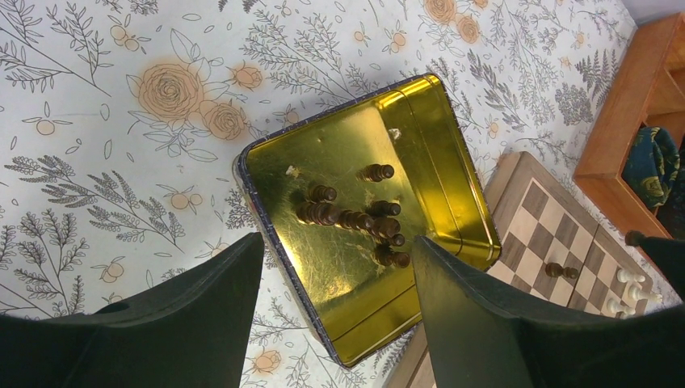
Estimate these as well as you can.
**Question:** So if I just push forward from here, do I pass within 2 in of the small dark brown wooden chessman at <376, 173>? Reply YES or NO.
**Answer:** NO

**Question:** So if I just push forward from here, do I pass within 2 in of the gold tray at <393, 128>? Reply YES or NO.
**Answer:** NO

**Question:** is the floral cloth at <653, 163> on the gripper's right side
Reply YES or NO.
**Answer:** YES

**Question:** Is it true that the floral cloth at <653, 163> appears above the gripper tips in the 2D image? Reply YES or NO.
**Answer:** YES

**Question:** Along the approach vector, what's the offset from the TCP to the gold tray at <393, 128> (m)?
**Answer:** 0.165 m

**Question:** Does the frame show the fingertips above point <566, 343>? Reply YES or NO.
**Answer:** YES

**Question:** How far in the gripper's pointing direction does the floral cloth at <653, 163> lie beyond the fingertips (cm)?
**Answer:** 18.1 cm

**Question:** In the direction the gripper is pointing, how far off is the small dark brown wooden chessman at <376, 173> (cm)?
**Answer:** 12.1 cm

